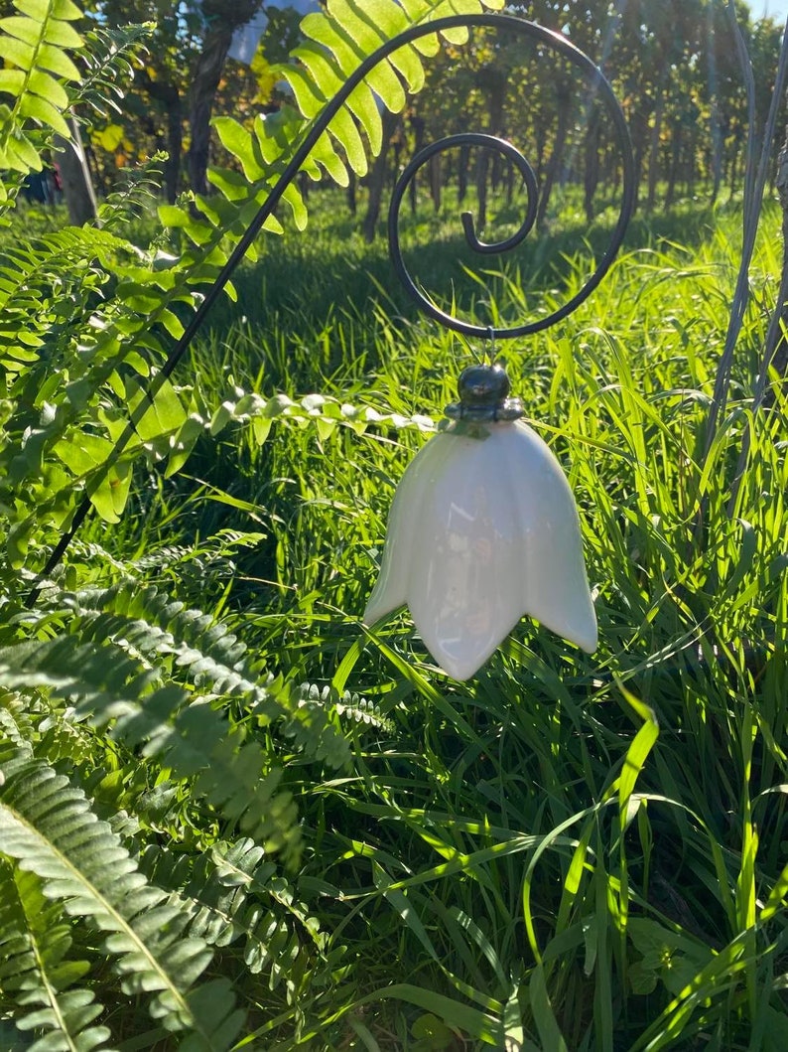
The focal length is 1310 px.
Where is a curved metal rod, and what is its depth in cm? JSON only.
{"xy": [292, 174], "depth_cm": 57.9}
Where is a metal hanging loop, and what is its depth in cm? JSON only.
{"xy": [530, 185], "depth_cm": 52.4}
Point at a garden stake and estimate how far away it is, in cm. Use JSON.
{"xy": [484, 456], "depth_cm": 45.5}
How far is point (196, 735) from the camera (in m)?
0.482
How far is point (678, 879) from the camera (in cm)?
67.2
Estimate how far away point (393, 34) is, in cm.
57.3
